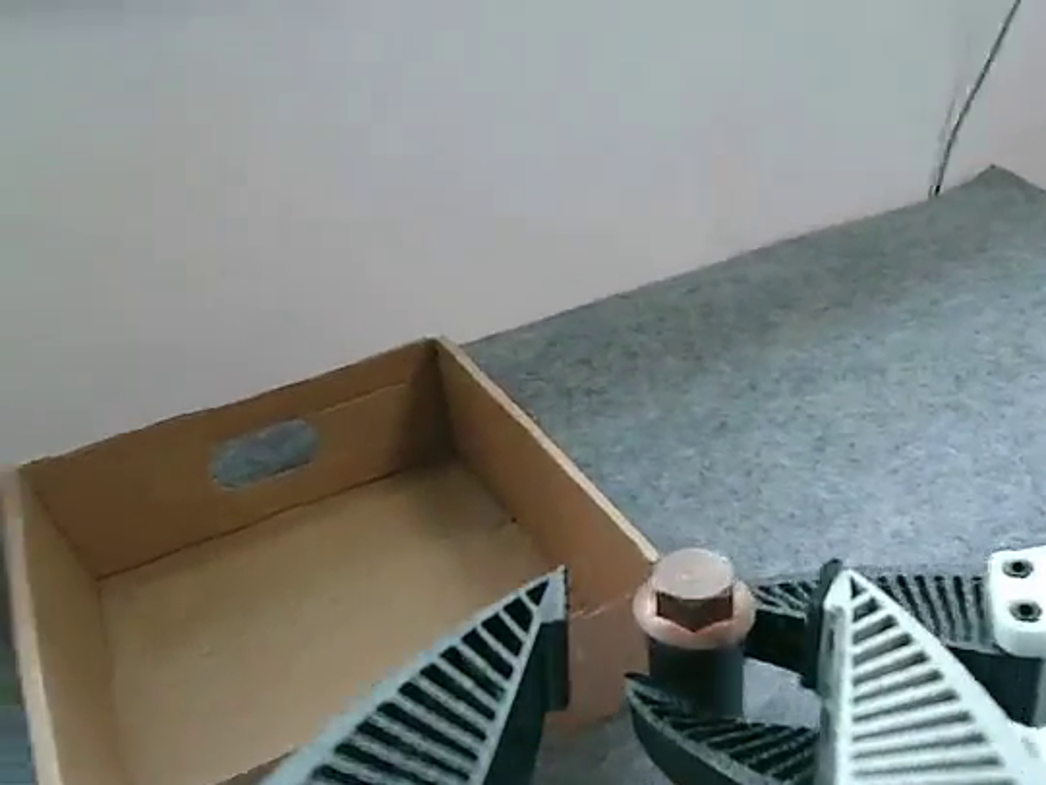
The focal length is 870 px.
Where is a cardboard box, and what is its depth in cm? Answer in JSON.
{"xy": [203, 610], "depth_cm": 40.6}
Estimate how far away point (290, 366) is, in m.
0.527
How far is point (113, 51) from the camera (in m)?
0.412
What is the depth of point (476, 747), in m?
0.096
